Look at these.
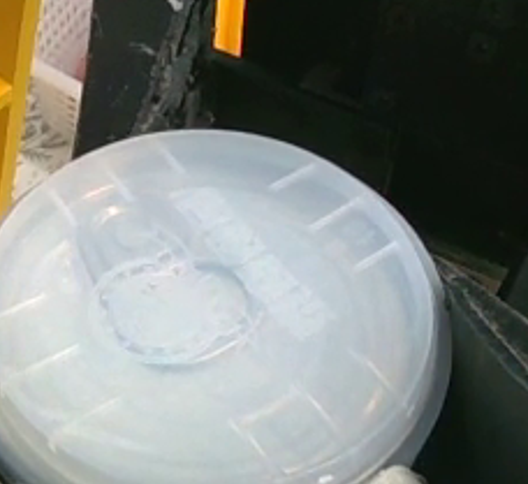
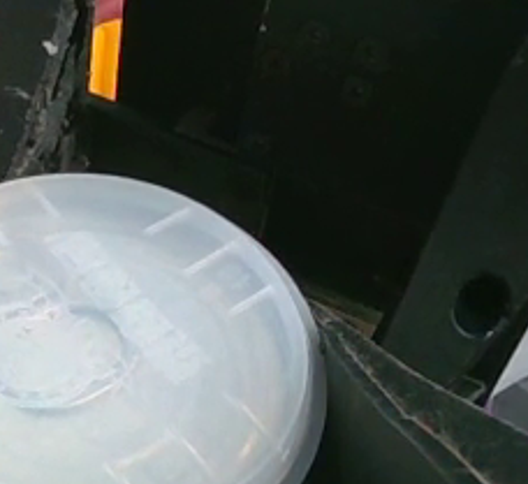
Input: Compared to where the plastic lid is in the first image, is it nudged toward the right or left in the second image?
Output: Left.
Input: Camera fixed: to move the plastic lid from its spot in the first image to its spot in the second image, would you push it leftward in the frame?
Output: Yes.
